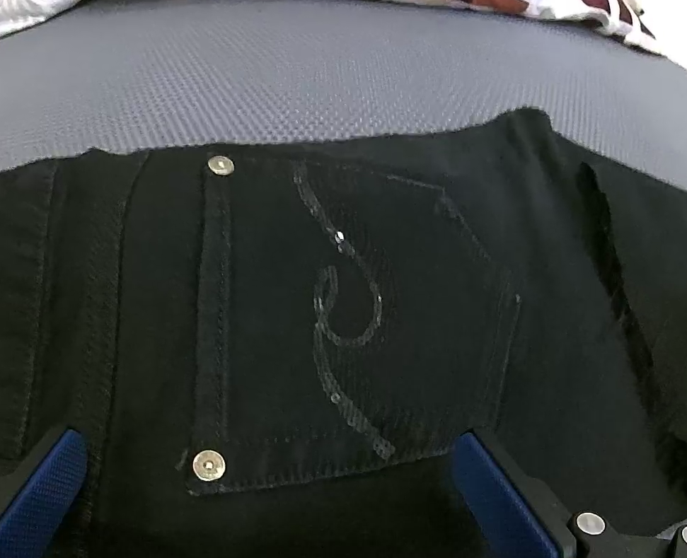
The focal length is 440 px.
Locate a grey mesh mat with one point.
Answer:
[267,61]

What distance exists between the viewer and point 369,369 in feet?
0.475

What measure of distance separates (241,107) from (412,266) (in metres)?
0.161

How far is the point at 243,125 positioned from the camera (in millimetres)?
243

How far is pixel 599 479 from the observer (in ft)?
0.451

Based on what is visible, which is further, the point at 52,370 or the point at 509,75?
the point at 509,75

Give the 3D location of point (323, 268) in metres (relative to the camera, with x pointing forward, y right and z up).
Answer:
(0.156, -0.007, 0.004)

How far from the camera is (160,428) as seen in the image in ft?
0.385

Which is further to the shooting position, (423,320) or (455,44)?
(455,44)

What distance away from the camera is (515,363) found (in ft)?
0.517

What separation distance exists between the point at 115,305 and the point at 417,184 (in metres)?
0.130

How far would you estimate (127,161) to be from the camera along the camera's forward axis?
15.4cm

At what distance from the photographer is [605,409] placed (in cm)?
15.4

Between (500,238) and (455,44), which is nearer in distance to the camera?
(500,238)

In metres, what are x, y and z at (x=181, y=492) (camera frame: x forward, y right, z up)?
(0.109, -0.045, -0.063)

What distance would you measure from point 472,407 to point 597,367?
0.225 ft

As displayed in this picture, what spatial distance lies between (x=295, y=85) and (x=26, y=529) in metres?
0.283

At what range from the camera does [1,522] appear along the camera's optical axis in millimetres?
53
